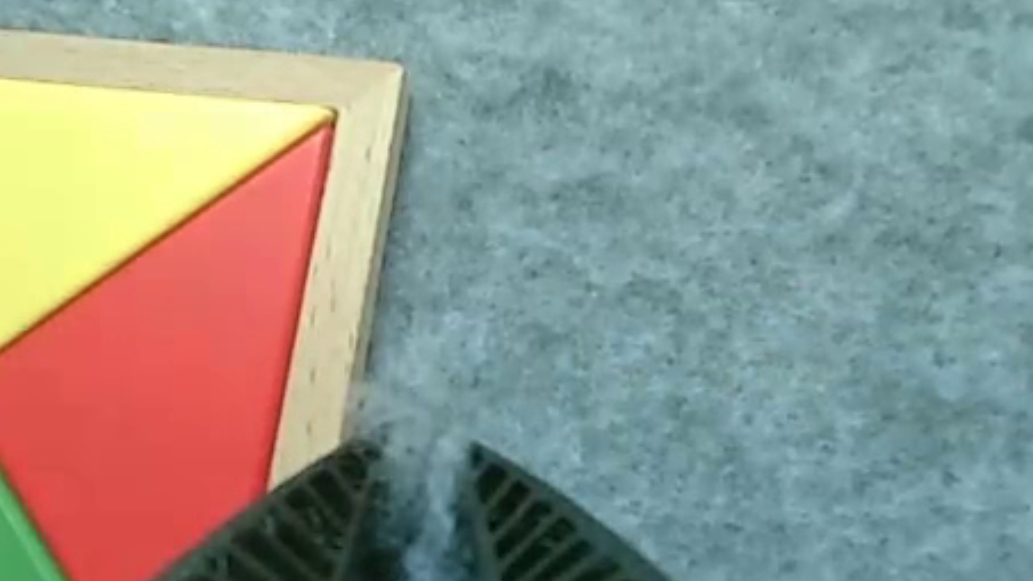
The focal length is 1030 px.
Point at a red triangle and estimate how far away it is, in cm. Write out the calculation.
Position in the image: (128, 415)
Opposite edges: (130, 259), (270, 456)
Span in the image = sqrt((270 - 130)**2 + (456 - 259)**2) = 242 px
Actual span ~ 3.8 cm
Depth = focal length * actual span / span in the image = 1030 * 3.8 / 242 = 16.2 cm
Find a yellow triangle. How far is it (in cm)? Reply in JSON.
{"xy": [5, 190], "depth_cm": 16.3}
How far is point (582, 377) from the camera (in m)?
0.158
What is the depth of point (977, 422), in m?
0.154
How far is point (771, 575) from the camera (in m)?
0.148
